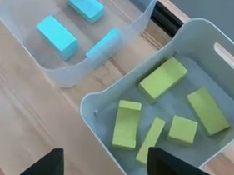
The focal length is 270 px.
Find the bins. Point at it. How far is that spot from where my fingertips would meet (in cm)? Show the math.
Where the fingertips would meet: pixel (109, 158), depth ≈ 10.9 cm
Bins: pixel (203, 61), depth ≈ 37.4 cm
Ahead = object depth - fingertip depth = 37.4 - 10.9 = 26.5 cm
Right of the fingertips ≈ 15.6 cm
Down from the fingertips ≈ -9.0 cm
Total distance = sqrt(ahead^2 + right^2 + down^2) = sqrt(26.5^2 + 15.6^2 + (-9.0)^2) = 32.0 cm
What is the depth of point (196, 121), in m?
0.369
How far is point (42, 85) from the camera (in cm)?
41.3
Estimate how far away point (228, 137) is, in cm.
34.2
